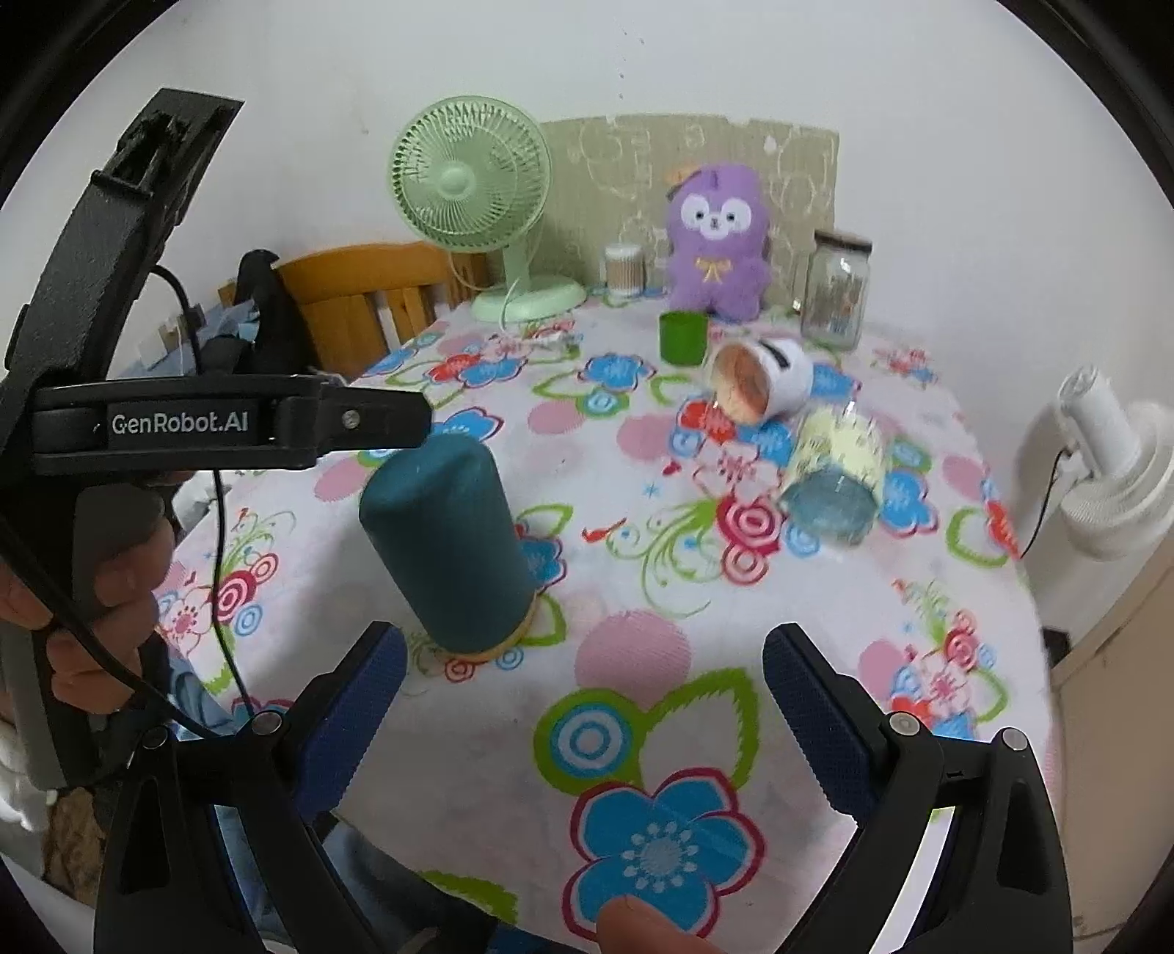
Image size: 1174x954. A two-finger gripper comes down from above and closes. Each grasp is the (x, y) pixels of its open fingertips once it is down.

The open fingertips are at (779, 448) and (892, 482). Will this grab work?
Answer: Yes

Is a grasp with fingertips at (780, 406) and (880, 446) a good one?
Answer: No

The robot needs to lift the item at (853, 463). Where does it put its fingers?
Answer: [[776, 450], [896, 492]]

